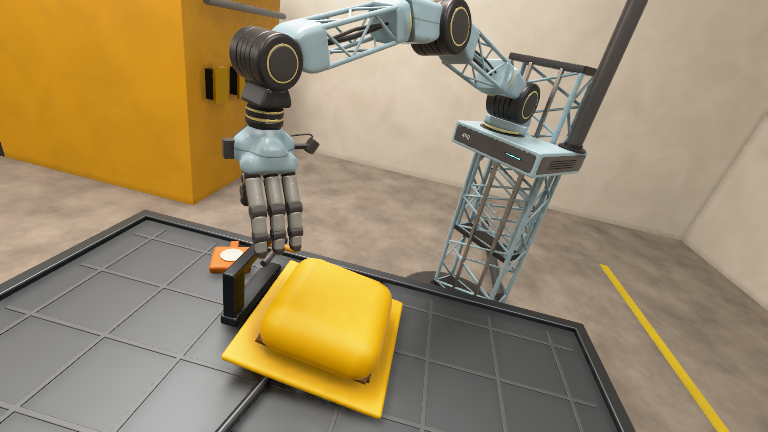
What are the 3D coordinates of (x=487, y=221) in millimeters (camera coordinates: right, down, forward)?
(940, 50, 3183)

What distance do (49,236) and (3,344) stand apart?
1932 mm

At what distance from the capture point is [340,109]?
3913 mm

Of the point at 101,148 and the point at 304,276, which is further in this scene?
the point at 101,148

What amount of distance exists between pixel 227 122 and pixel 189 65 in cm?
59.8

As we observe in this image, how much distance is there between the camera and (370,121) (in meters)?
3.913

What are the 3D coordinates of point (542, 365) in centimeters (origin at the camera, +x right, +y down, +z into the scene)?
(33.9, 32.0, 75.0)

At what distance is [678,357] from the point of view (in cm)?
210.7

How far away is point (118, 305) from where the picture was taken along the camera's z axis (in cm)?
67.9

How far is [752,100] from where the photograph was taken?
10.632 feet

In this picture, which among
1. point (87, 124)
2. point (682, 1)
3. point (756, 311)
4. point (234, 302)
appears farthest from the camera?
point (682, 1)

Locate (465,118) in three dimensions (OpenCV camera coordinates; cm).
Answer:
(86.7, -103.7, 373.1)

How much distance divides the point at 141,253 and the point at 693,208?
15.844 feet

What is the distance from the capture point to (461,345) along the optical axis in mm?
757

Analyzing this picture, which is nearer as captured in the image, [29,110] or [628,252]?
[29,110]

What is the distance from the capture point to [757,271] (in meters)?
2.989

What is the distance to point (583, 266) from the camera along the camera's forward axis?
290.8 centimetres

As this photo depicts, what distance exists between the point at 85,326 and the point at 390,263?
74.08 inches

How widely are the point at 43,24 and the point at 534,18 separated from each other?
374.4 centimetres

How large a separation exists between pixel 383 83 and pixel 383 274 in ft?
10.560

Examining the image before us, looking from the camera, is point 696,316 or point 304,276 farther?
point 696,316

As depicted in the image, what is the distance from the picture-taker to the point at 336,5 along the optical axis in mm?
3488

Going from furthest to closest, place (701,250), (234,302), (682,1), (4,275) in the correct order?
(701,250) → (682,1) → (4,275) → (234,302)
